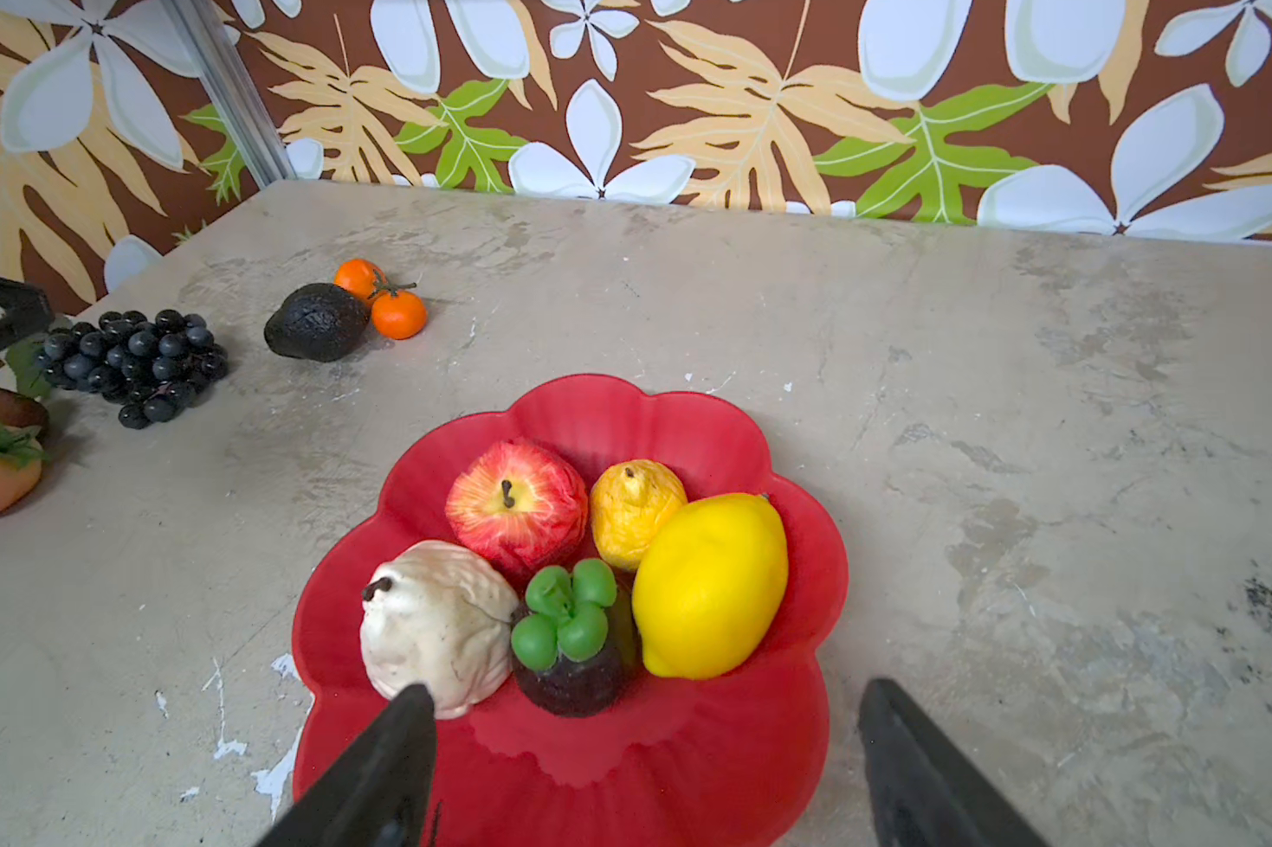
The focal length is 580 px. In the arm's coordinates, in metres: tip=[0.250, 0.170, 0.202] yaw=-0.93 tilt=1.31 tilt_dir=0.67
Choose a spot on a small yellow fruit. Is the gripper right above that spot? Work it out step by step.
Small yellow fruit: pixel (636, 510)
Going straight down, the gripper lands: below the image
Gap right in the image ≈ -0.017 m
Gap up in the image ≈ 0.145 m
Image right, in the arm's axes = (cos(yaw), sin(yaw)) = (cos(-0.93), sin(-0.93)) = (0.598, -0.802)
Image up, in the arm's axes = (-sin(yaw), cos(yaw)) = (0.802, 0.598)
Move = gap right × image right + gap up × image up = -0.017 × (0.598, -0.802) + 0.145 × (0.802, 0.598) = (0.106, 0.100) m
Target = tip + move = (0.250, 0.170) + (0.106, 0.100) = (0.356, 0.270) m
Length of the move = √(0.106² + 0.100²) = 0.146 m
Lined up (within 0.02 m)? 0.146 ≥ 0.02, so no
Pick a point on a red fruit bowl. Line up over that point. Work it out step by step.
Red fruit bowl: pixel (623, 786)
Going straight down, the gripper lands: below the image
Gap right in the image ≈ -0.028 m
Gap up in the image ≈ 0.042 m
Image right, in the arm's axes = (cos(yaw), sin(yaw)) = (cos(-0.93), sin(-0.93)) = (0.598, -0.802)
Image up, in the arm's axes = (-sin(yaw), cos(yaw)) = (0.802, 0.598)
Move = gap right × image right + gap up × image up = -0.028 × (0.598, -0.802) + 0.042 × (0.802, 0.598) = (0.017, 0.048) m
Target = tip + move = (0.250, 0.170) + (0.017, 0.048) = (0.267, 0.218) m
Length of the move = √(0.017² + 0.048²) = 0.051 m
Already lined up (within 0.02 m)? 0.051 ≥ 0.02, so no
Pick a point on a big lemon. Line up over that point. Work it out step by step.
Big lemon: pixel (712, 587)
Going straight down, the gripper lands: below the image
Gap right in the image ≈ 0.017 m
Gap up in the image ≈ 0.095 m
Image right, in the arm's axes = (cos(yaw), sin(yaw)) = (cos(-0.93), sin(-0.93)) = (0.598, -0.802)
Image up, in the arm's axes = (-sin(yaw), cos(yaw)) = (0.802, 0.598)
Move = gap right × image right + gap up × image up = 0.017 × (0.598, -0.802) + 0.095 × (0.802, 0.598) = (0.086, 0.043) m
Target = tip + move = (0.250, 0.170) + (0.086, 0.043) = (0.336, 0.213) m
Length of the move = √(0.086² + 0.043²) = 0.096 m
Already lined up (within 0.02 m)? 0.096 ≥ 0.02, so no
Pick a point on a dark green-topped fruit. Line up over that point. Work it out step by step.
Dark green-topped fruit: pixel (573, 657)
Going straight down, the gripper lands: below the image
Gap right in the image ≈ -0.044 m
Gap up in the image ≈ 0.075 m
Image right, in the arm's axes = (cos(yaw), sin(yaw)) = (cos(-0.93), sin(-0.93)) = (0.598, -0.802)
Image up, in the arm's axes = (-sin(yaw), cos(yaw)) = (0.802, 0.598)
Move = gap right × image right + gap up × image up = -0.044 × (0.598, -0.802) + 0.075 × (0.802, 0.598) = (0.034, 0.080) m
Target = tip + move = (0.250, 0.170) + (0.034, 0.080) = (0.284, 0.250) m
Length of the move = √(0.034² + 0.080²) = 0.087 m
Already lined up (within 0.02 m)? 0.087 ≥ 0.02, so no
